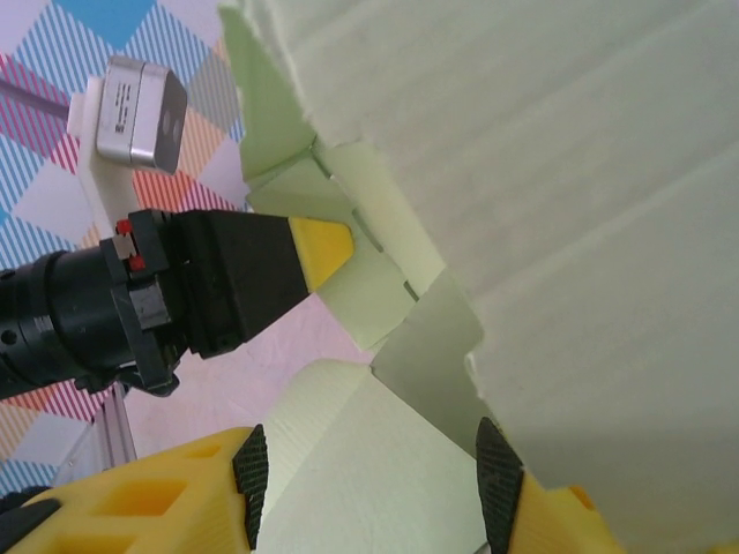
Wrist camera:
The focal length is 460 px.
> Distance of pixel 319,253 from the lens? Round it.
0.20 m.
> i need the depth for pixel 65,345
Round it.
0.19 m.
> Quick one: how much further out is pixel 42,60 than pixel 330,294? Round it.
0.34 m.
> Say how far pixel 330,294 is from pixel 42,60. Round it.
0.59 m.
